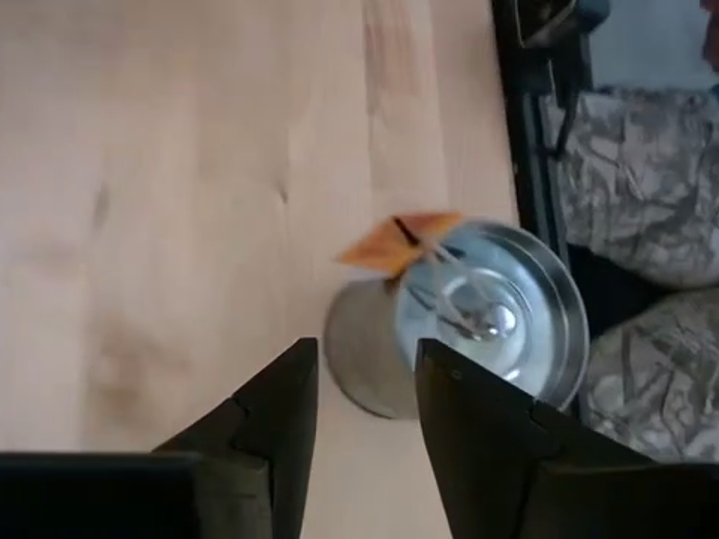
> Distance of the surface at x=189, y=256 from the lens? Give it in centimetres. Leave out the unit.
23.0
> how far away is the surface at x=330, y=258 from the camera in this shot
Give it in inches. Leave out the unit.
10.0
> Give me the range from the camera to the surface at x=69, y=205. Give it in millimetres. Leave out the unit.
216
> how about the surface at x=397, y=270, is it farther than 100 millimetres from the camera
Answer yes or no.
Yes.
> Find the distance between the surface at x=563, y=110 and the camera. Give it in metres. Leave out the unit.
0.309
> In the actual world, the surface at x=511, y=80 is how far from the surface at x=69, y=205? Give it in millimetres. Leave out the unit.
273
